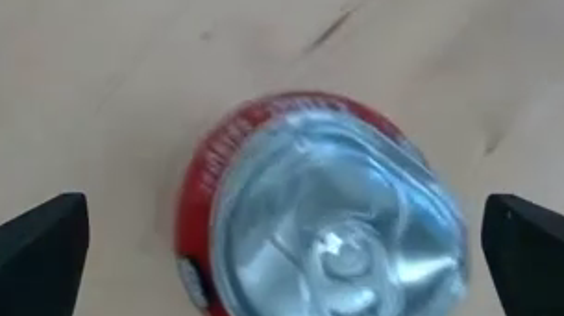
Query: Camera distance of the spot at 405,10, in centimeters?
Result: 26.1 cm.
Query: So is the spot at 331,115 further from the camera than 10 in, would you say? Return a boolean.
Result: False
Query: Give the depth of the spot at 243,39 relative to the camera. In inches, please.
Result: 9.6 in.
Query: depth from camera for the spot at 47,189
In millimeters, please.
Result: 227 mm.
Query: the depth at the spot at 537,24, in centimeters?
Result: 27.7 cm.
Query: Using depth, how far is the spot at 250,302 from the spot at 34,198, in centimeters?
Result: 13.9 cm.
